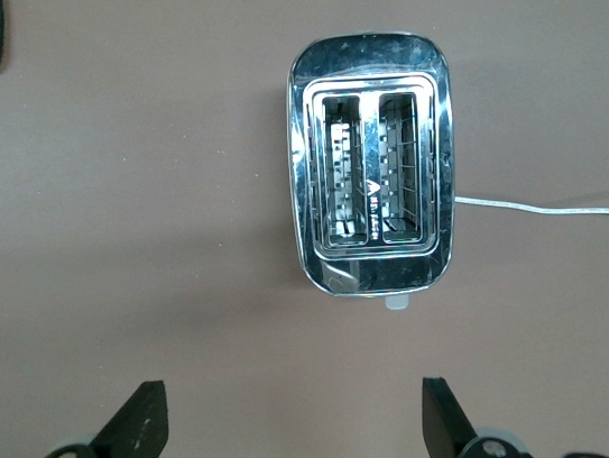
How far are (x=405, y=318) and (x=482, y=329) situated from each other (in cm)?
11.2

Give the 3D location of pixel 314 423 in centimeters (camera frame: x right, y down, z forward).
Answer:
(1.5, 29.0, 64.5)

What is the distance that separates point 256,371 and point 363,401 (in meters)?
0.16

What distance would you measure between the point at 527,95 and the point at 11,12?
2.238 feet

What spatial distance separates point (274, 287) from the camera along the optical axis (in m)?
0.61

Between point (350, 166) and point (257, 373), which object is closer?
point (350, 166)

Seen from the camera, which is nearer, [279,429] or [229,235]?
[229,235]

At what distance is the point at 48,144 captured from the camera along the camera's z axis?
601mm

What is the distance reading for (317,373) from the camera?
0.63m

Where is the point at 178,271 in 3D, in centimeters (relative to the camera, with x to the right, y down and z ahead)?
(-17.6, 5.9, 61.8)

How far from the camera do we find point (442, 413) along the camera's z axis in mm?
122

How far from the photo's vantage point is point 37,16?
0.58 metres

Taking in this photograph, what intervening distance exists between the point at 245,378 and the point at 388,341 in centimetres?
21.6

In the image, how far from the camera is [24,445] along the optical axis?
2.205 feet

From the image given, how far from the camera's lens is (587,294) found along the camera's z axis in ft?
1.93

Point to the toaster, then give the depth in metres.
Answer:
(370, 165), 0.409 metres

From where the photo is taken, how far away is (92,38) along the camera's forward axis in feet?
1.89
